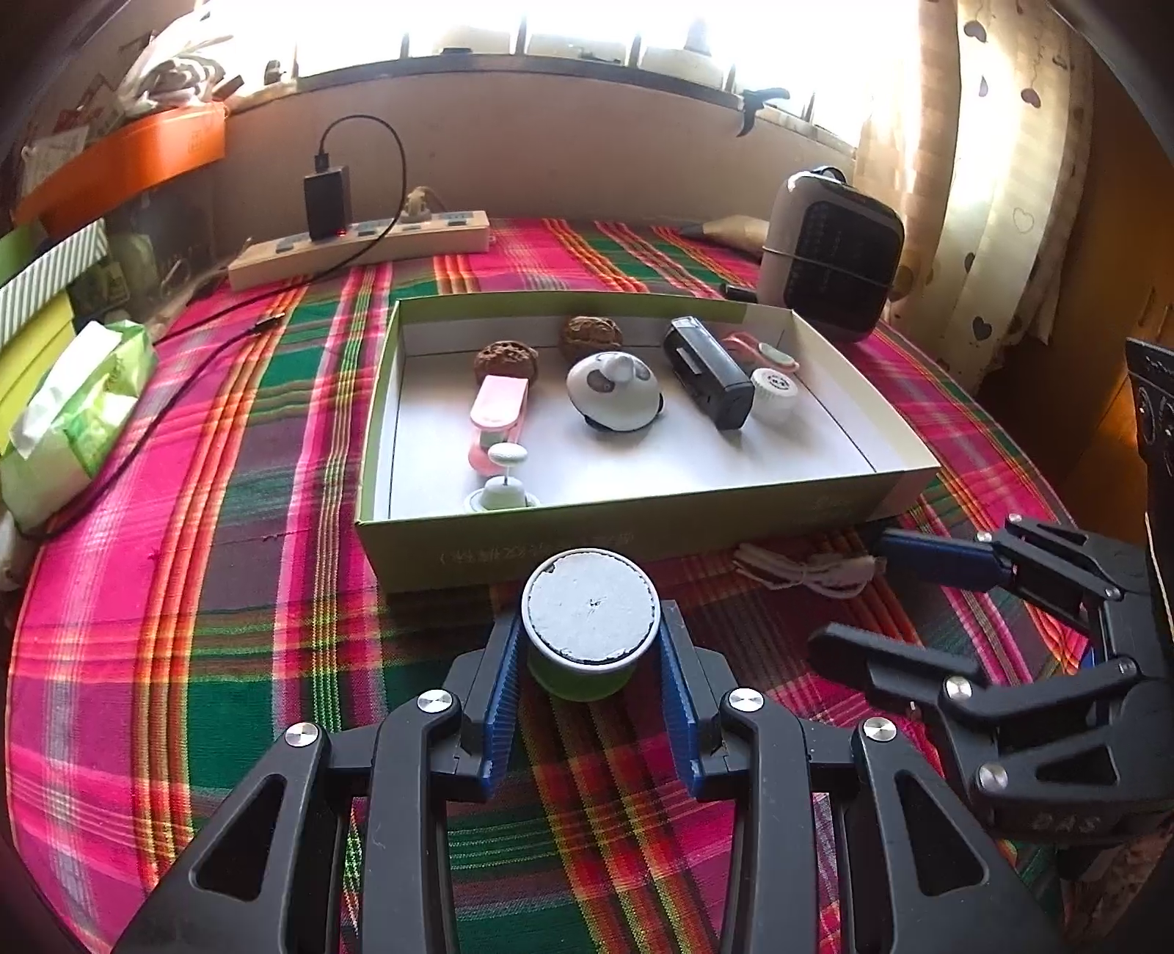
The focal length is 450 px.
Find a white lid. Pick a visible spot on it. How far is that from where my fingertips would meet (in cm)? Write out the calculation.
Where the fingertips would meet: at (585, 617), depth: about 13.1 cm
White lid: at (591, 621), depth: about 10.6 cm
Forward = object depth - fingertip depth = 10.6 - 13.1 = -2.5 cm
Right of the fingertips: about 0.1 cm
Down from the fingertips: about -0.6 cm
Total distance = sqrt(forward^2 + right^2 + down^2) = sqrt((-2.5)^2 + 0.1^2 + (-0.6)^2) = 2.6 cm
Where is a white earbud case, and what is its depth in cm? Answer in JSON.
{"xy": [615, 391], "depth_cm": 19.4}
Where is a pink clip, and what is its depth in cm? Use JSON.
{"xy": [497, 412], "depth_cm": 16.1}
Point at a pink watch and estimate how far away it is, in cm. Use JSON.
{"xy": [760, 353], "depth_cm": 23.5}
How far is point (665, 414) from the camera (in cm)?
21.4
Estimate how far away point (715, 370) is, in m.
0.203
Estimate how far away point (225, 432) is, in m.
0.172
